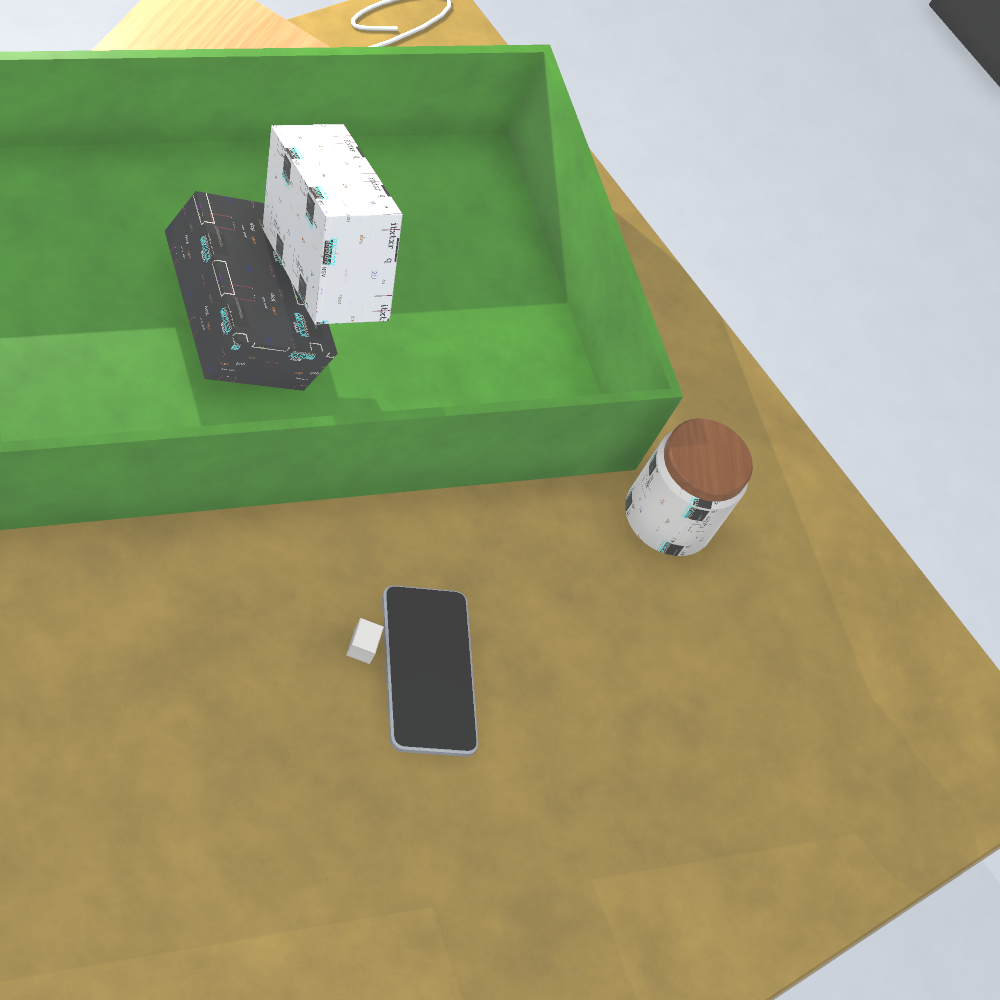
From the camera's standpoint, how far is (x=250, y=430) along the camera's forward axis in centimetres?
188.2

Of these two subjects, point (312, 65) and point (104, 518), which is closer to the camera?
point (104, 518)

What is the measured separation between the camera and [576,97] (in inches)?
136.77

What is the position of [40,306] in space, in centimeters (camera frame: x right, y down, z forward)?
(-39.6, -16.7, 202.6)

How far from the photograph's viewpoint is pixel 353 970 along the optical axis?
1.795 m

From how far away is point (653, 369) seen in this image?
2.065m

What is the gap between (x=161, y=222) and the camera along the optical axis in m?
2.114

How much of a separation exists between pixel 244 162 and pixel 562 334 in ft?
1.100

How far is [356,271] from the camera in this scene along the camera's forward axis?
1.908 metres

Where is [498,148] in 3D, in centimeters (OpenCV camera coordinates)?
(-0.1, -34.2, 228.8)

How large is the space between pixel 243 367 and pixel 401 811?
0.407 m

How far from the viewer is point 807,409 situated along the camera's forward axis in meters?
3.289

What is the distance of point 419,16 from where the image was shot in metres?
2.355

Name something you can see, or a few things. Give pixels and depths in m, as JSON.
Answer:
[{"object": "phone", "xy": [429, 671], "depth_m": 1.946}, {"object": "box", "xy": [243, 297], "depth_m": 1.997}]

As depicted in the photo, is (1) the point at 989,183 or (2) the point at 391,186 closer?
(2) the point at 391,186

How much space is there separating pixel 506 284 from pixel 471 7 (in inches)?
13.84

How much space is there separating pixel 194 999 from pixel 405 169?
855 millimetres

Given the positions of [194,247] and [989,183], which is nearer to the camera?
[194,247]
